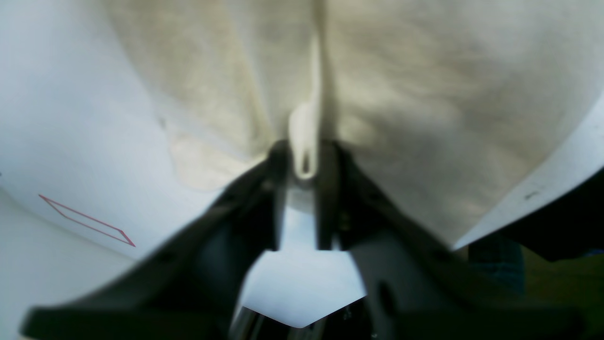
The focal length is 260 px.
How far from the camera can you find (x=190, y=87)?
12.1 cm

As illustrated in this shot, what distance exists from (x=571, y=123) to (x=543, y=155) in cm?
1.5

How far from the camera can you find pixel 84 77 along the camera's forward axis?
140 millimetres

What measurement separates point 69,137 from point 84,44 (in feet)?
0.42

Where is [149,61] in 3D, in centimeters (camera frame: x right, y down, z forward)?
(-7.2, -5.1, 11.6)

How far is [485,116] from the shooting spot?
8.8 centimetres

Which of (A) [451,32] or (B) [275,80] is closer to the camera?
(A) [451,32]

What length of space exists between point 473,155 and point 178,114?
0.470 feet

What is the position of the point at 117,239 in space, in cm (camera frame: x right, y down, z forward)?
(-38.5, 13.6, 51.6)

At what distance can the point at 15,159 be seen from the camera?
1.031 ft

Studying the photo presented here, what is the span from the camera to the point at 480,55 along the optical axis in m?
0.07

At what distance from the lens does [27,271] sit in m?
0.60

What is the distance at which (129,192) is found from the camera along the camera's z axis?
265mm

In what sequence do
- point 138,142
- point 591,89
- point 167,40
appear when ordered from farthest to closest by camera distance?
point 138,142 → point 167,40 → point 591,89

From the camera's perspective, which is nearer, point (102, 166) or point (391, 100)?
point (391, 100)

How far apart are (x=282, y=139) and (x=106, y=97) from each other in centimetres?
11.1

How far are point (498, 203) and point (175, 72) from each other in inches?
6.27

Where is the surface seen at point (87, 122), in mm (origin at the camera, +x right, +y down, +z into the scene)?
(-154, -36, 178)

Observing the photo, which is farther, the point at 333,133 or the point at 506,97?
the point at 333,133

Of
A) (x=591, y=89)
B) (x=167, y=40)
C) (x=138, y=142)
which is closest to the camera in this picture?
(x=591, y=89)

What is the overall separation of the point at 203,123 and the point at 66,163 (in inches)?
8.91

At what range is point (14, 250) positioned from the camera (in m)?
0.60

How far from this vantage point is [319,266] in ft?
0.82
